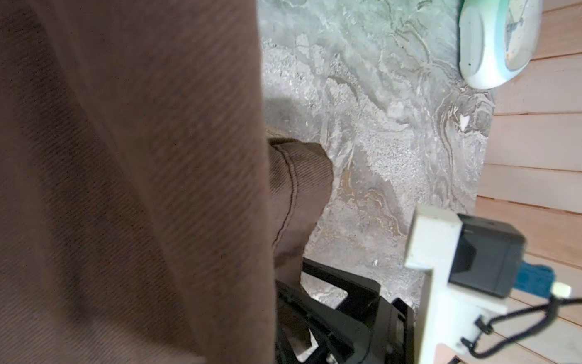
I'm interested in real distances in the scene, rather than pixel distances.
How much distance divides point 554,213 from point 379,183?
0.31 m

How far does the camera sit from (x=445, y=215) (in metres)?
0.16

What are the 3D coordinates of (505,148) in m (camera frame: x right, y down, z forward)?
(0.314, -0.046, 0.486)

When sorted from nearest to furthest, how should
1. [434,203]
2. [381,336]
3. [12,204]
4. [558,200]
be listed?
[12,204]
[381,336]
[434,203]
[558,200]

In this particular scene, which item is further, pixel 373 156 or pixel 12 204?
pixel 373 156

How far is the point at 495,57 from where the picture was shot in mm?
318

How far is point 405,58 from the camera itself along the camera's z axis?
11.46 inches

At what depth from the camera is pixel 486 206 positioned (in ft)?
1.66

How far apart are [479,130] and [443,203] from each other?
10.0cm

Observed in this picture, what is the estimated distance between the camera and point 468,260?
0.498 ft

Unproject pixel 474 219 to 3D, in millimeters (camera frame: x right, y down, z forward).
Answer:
(90, 18, 159)

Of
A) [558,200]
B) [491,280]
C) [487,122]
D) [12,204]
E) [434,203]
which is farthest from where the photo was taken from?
[558,200]

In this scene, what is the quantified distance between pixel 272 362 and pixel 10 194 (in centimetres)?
9.5

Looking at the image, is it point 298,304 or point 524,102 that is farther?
point 524,102

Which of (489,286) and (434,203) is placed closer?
(489,286)

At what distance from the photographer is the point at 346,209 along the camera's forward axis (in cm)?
28.0

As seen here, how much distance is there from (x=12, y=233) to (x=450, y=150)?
0.41m

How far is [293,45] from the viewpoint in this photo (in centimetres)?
21.3

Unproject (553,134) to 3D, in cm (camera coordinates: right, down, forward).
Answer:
(34.5, -5.8, 44.7)

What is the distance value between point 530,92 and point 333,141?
36.7 centimetres

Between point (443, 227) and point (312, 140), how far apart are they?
0.12m

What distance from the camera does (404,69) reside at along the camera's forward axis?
29.3cm

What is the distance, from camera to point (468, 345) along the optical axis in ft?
0.54
